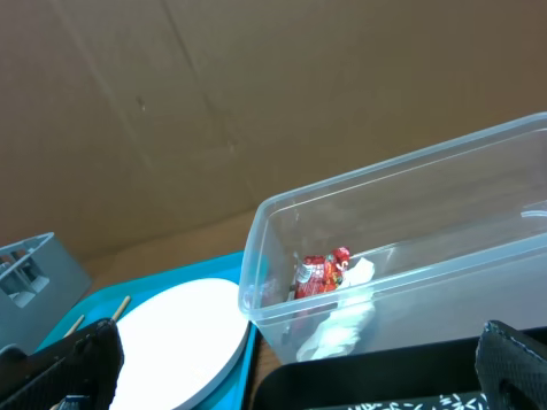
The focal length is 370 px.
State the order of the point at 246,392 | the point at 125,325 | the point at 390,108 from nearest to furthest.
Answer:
the point at 246,392, the point at 125,325, the point at 390,108

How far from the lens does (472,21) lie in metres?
0.500

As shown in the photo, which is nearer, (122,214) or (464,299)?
(464,299)

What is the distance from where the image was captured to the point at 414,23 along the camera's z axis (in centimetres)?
50.9

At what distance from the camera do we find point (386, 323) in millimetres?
265

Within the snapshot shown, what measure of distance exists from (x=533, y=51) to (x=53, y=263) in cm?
77.5

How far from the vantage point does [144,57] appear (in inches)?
22.29

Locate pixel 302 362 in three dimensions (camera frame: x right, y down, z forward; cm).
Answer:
(2.2, 11.7, 27.7)

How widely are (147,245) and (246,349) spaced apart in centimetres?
41.3

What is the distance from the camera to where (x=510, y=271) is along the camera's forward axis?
0.236 metres

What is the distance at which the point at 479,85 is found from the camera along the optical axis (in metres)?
0.537

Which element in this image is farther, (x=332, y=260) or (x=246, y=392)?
(x=332, y=260)

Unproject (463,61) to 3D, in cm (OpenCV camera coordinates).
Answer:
(27.9, -21.1, 52.4)

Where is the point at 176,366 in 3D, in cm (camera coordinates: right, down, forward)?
(-9.6, 16.1, 37.7)

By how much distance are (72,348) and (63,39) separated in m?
0.619

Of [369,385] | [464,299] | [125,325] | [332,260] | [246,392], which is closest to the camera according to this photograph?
[464,299]

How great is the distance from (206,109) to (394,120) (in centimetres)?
29.6

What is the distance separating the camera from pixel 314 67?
0.549m

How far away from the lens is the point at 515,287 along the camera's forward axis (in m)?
0.244

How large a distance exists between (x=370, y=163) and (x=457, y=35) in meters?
0.224

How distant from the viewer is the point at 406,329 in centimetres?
26.8

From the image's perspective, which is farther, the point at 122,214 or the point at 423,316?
the point at 122,214

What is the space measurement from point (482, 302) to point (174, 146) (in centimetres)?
51.2
